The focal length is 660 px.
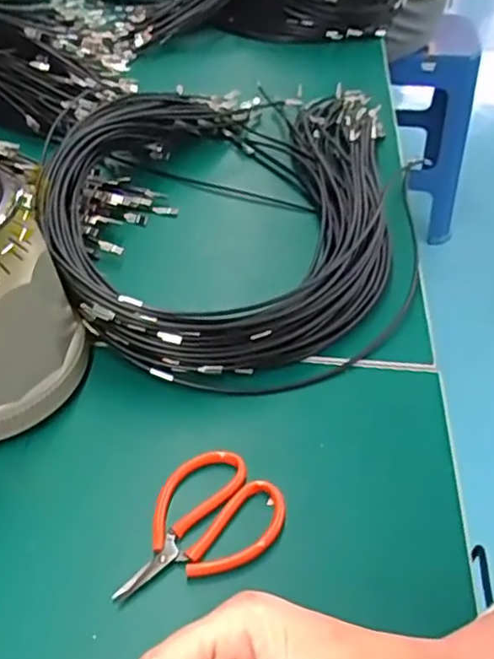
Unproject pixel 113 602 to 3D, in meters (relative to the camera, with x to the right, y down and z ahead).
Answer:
(-0.076, 0.154, 0.355)

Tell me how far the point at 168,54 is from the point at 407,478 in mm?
752

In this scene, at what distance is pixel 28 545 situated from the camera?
1.239 ft

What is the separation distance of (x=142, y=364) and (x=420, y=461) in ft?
0.655

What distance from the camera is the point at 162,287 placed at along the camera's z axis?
0.575 metres

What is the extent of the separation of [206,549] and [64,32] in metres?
0.716

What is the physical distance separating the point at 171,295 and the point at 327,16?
1.838 feet

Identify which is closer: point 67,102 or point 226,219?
point 226,219

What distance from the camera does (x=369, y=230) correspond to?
546mm

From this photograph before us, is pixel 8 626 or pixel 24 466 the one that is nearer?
pixel 8 626

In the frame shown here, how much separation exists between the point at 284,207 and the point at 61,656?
45.1 centimetres

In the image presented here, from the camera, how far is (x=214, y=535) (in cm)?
38.7

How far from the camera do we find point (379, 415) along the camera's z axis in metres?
0.468

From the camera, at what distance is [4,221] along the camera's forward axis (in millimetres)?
374

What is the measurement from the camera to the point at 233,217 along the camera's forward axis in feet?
2.110

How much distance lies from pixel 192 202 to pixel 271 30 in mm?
438

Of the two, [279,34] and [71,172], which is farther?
[279,34]

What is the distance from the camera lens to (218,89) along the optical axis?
1.011 m

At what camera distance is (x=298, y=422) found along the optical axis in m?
0.461

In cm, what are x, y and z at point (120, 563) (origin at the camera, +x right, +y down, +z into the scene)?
(-7.5, 13.8, 37.4)

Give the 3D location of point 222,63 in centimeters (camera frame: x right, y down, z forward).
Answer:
(-4.0, -38.4, 99.3)

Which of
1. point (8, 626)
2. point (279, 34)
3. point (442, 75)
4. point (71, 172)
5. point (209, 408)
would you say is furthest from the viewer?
point (442, 75)

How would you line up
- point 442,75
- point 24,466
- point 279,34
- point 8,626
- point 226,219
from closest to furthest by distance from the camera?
1. point 8,626
2. point 24,466
3. point 226,219
4. point 279,34
5. point 442,75
